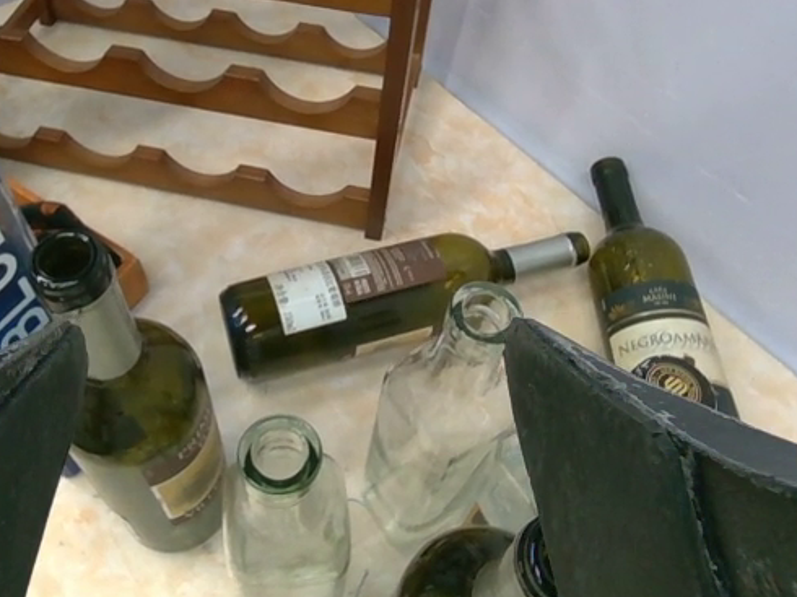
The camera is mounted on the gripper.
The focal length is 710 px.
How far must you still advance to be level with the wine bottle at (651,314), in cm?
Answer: 19.7 cm
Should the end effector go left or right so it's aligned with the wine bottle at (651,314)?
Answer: right
